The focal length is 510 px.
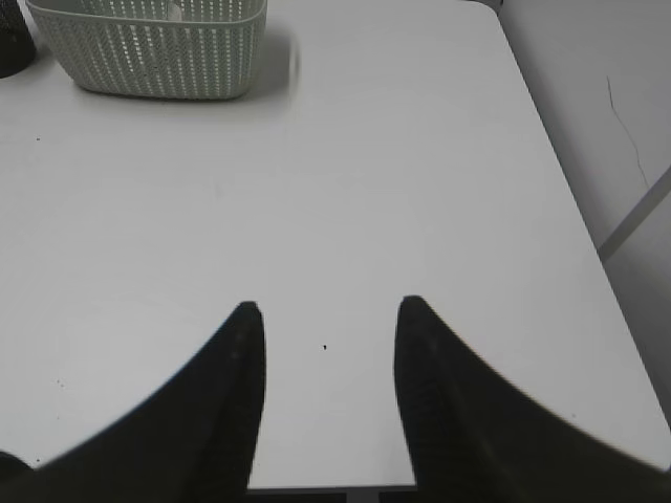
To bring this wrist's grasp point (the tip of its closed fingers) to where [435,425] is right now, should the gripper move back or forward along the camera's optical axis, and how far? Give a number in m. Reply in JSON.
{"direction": "back", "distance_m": 0.034}

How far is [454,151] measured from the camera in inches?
19.24

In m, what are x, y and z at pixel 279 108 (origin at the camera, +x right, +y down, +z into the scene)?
(-0.058, -0.122, 0.509)

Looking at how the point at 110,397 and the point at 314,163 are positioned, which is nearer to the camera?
the point at 110,397

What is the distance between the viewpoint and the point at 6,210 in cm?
40.7

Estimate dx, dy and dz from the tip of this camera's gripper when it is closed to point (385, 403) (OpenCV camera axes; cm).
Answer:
(3.2, 8.6, 21.4)

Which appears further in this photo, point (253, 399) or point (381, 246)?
point (381, 246)

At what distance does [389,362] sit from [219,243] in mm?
159

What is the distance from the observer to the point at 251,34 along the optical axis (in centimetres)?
45.6

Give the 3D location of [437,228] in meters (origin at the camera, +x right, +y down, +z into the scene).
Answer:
(0.083, -0.003, 0.428)

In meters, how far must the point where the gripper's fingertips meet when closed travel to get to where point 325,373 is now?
0.23

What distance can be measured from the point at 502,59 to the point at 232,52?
0.31 meters

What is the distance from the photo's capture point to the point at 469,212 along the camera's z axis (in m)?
0.44

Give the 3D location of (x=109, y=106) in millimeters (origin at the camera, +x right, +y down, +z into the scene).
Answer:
(-216, -119, 490)

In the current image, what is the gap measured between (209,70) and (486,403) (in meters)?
0.45

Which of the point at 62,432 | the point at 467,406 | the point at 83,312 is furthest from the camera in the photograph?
the point at 83,312

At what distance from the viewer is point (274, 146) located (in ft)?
1.56

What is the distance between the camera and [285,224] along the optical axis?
0.42 meters

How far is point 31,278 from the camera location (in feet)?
1.22

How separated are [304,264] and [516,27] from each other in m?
0.45

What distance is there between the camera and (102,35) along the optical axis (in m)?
0.44

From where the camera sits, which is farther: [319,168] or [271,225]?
[319,168]

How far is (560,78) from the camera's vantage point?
551 mm

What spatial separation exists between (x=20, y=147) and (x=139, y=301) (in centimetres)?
20.0

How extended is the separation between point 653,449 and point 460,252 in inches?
7.13

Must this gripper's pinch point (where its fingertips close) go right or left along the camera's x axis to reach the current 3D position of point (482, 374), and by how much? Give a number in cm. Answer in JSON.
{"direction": "right", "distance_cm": 2.5}

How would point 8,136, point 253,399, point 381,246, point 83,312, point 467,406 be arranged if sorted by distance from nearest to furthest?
point 467,406, point 253,399, point 83,312, point 381,246, point 8,136
